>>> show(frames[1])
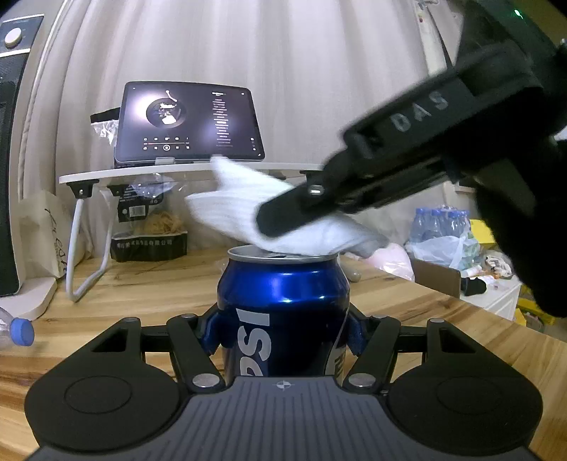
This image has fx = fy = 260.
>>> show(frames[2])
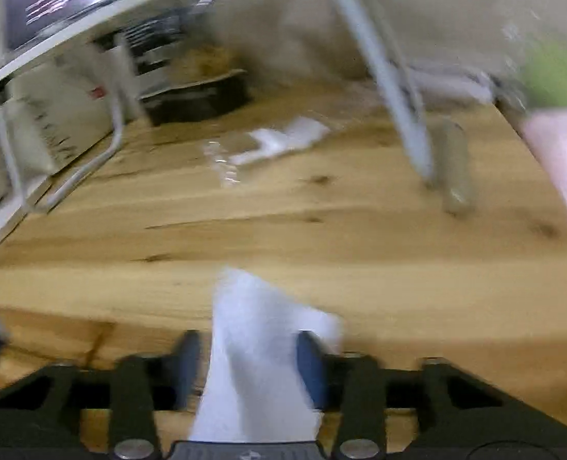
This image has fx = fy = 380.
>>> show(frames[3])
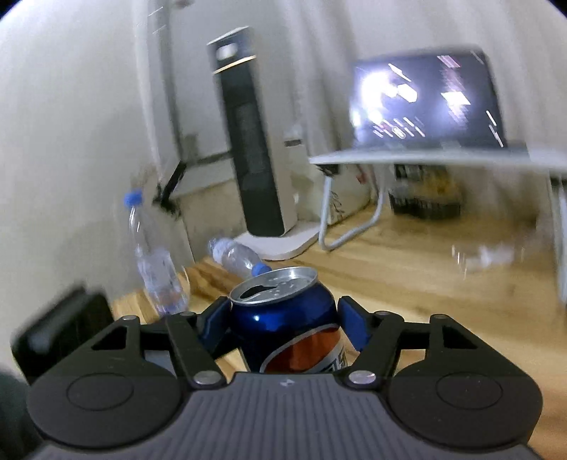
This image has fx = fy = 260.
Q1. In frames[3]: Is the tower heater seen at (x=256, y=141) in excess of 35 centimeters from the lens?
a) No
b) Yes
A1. b

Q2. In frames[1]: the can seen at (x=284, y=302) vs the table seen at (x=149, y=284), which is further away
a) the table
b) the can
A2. a

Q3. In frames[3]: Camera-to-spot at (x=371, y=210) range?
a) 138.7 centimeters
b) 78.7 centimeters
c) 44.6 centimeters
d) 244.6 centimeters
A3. b

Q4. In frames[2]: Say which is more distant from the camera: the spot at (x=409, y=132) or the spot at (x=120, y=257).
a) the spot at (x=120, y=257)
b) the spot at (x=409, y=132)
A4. a

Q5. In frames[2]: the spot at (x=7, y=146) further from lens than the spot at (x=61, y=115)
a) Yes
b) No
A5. b

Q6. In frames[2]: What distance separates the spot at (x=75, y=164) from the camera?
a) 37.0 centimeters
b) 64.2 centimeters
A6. b

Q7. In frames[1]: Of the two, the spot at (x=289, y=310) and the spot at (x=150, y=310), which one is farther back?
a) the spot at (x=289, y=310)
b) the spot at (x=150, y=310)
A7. b

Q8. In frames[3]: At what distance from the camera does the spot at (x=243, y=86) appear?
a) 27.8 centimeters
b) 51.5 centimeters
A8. b

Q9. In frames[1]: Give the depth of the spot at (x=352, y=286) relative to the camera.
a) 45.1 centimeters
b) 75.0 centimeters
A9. a

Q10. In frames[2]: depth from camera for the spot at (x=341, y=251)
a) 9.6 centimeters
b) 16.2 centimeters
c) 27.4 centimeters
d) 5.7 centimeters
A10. c

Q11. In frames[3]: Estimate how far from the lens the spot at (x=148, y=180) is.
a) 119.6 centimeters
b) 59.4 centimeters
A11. b

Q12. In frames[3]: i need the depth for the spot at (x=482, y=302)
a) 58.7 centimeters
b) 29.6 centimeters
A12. b

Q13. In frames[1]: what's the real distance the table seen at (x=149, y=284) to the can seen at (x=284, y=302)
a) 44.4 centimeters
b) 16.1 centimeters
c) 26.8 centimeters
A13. a

